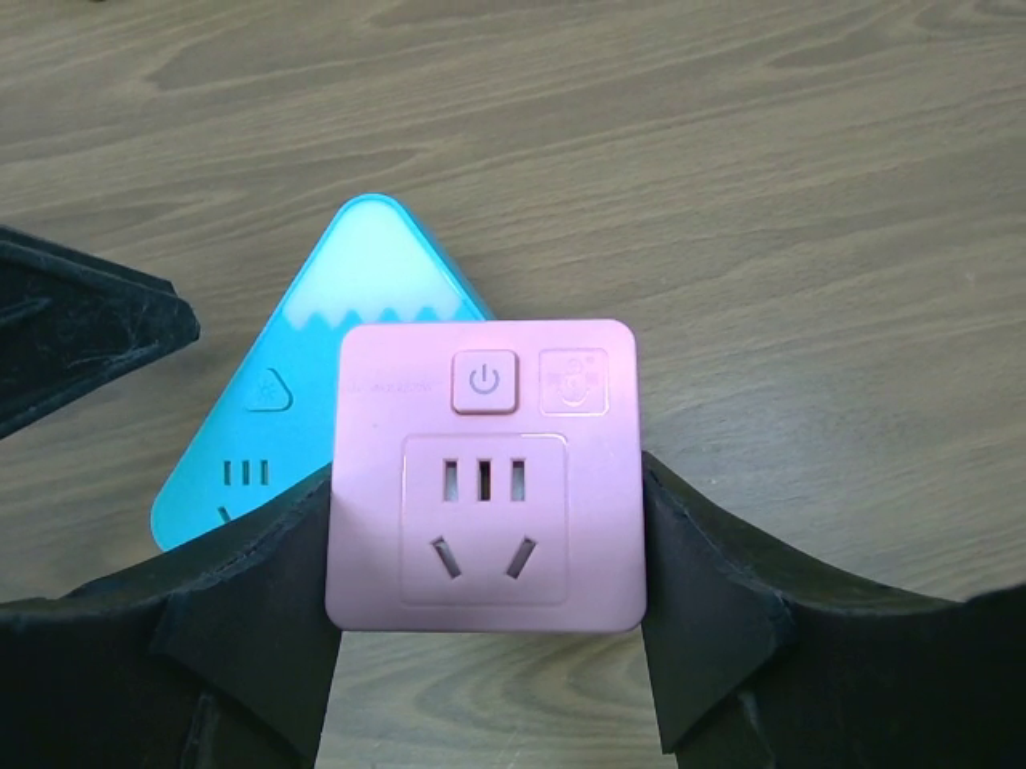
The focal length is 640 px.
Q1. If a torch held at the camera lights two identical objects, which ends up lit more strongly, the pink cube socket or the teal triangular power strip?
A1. The pink cube socket

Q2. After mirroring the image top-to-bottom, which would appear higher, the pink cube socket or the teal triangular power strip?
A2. The pink cube socket

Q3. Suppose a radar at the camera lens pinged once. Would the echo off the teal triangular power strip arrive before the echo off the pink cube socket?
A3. No

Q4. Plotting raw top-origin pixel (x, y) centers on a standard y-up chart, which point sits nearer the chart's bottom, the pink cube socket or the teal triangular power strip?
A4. The teal triangular power strip

